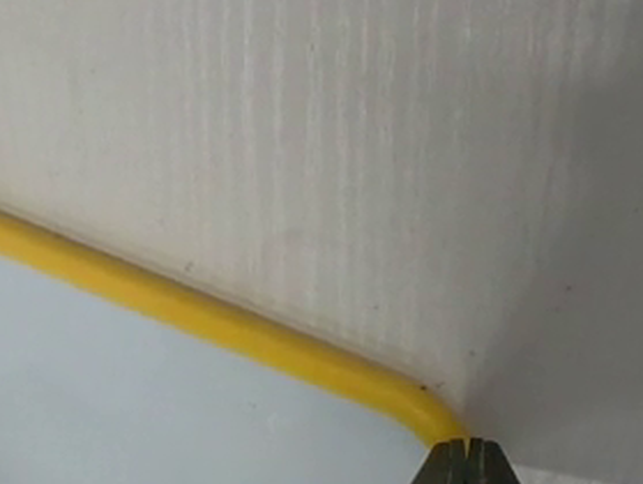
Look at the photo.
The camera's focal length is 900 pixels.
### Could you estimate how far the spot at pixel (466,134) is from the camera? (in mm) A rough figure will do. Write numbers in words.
One hundred thirty-five millimetres.

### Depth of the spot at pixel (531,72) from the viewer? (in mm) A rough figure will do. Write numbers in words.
One hundred twenty-seven millimetres.

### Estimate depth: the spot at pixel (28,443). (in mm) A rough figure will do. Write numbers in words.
One hundred ninety-seven millimetres.

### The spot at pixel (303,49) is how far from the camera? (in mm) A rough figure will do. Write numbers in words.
One hundred forty-three millimetres.

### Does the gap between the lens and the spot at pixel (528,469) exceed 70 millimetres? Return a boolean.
True

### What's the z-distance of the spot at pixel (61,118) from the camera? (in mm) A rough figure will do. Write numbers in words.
One hundred sixty-seven millimetres.

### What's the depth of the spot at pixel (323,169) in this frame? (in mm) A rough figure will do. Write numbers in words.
One hundred forty-seven millimetres.

